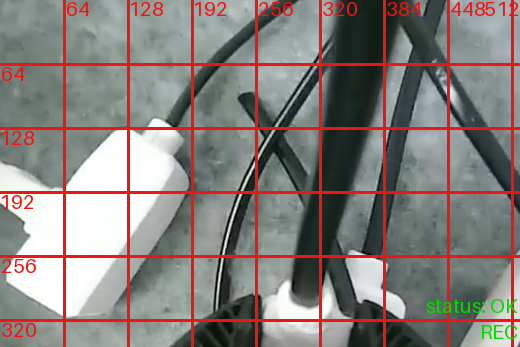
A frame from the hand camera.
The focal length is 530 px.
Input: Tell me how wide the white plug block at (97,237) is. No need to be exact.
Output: 29 millimeters.
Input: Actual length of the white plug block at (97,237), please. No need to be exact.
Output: 58 millimeters.
